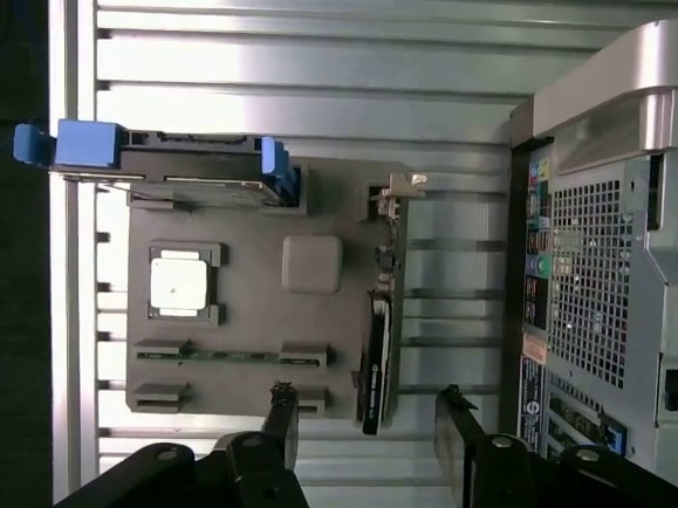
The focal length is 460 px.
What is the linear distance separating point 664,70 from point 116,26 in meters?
0.373

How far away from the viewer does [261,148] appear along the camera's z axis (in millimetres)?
213

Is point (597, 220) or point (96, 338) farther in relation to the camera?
point (96, 338)

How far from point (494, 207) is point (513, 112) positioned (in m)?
0.074

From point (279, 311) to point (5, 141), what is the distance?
1.195m

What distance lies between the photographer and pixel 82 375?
14.71 inches

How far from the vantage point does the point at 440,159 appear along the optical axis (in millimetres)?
371

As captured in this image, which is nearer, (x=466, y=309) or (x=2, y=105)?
(x=466, y=309)

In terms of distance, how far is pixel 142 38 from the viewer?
1.201ft

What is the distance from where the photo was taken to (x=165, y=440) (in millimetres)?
378

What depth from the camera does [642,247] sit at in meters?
0.222

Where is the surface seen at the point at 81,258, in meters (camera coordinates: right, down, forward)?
(-0.206, 0.003, 0.370)

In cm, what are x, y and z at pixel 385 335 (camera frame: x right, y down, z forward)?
(3.0, 5.2, 29.6)

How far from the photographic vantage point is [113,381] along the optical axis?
37.7 centimetres

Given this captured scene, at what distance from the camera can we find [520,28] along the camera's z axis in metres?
0.367

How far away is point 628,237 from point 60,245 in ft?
1.293

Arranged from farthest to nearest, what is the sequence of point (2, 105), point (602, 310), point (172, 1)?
point (2, 105)
point (172, 1)
point (602, 310)
